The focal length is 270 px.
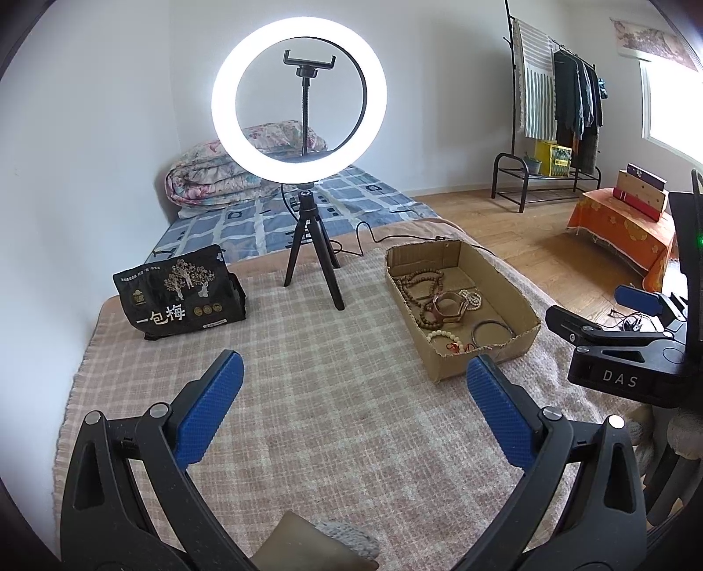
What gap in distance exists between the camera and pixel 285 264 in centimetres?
59.6

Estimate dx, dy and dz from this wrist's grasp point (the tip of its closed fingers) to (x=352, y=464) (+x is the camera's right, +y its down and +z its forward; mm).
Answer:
(1, 167, 111)

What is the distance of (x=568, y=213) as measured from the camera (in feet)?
5.24

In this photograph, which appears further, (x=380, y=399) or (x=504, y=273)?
(x=504, y=273)

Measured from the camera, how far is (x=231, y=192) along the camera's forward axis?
1.06 meters

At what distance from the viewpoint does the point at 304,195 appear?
1.360 ft

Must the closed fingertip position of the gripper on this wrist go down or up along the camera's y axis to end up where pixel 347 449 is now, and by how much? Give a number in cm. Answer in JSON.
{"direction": "down", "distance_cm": 15.7}

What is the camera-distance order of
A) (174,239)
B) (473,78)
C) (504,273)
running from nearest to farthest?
1. (504,273)
2. (174,239)
3. (473,78)

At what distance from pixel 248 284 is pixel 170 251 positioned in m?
0.49

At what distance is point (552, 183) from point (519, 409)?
9.418ft

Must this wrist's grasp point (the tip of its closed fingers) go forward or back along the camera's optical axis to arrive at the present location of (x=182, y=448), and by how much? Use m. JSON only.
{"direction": "back", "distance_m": 0.077}

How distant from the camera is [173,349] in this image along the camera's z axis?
391mm

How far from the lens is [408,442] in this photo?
0.839 feet

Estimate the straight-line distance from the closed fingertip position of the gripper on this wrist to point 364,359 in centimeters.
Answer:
25.0

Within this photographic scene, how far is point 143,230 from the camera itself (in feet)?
2.58

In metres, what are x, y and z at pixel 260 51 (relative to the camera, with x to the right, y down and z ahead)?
(-0.116, -0.283, 0.238)

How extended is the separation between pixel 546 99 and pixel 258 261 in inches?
87.86

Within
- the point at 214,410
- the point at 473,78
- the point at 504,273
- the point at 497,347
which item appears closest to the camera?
the point at 214,410

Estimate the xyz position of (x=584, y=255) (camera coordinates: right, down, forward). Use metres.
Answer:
(1.306, -0.118, 1.107)

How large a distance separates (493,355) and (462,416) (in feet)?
0.28

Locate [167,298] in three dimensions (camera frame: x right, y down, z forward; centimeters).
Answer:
(-32.3, 3.9, 39.2)

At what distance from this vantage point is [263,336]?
0.42 metres

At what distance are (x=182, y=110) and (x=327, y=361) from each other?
162.9 cm

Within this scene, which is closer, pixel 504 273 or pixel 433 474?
pixel 433 474

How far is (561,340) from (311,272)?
1.625 ft

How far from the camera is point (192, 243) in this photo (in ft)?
2.63

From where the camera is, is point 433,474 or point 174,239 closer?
point 433,474
